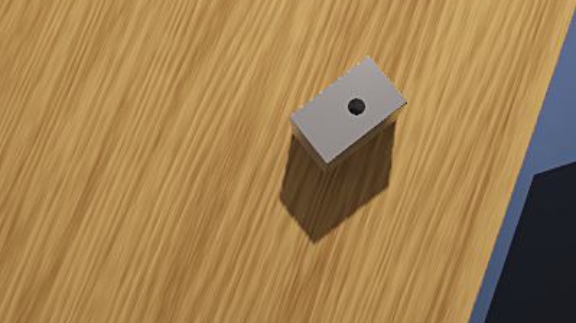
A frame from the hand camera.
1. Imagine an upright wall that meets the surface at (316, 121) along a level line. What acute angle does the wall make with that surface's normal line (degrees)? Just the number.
0
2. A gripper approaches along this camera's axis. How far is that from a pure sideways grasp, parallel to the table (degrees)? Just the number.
78
